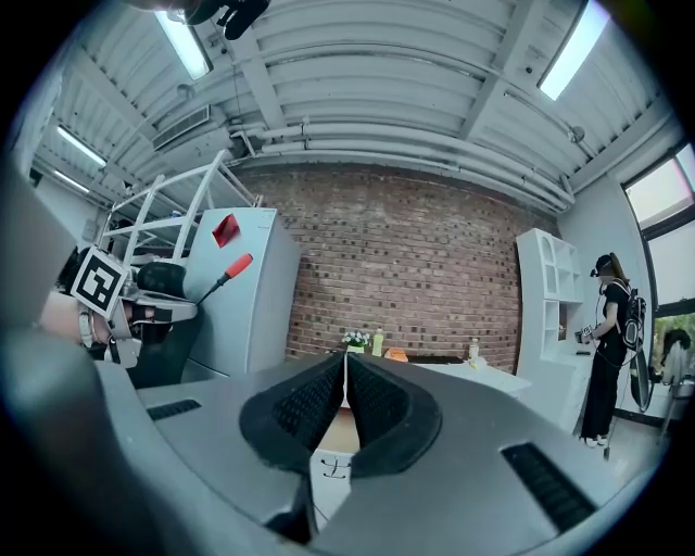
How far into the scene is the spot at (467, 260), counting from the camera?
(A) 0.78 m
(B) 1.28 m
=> B
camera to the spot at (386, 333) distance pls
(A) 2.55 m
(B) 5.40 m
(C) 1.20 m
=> C
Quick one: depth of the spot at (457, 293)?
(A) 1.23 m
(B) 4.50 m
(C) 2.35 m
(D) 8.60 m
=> A
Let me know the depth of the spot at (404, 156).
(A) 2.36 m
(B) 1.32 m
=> B
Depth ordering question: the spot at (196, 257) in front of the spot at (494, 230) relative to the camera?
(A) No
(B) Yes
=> B
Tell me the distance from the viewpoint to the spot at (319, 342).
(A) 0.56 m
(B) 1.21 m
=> B
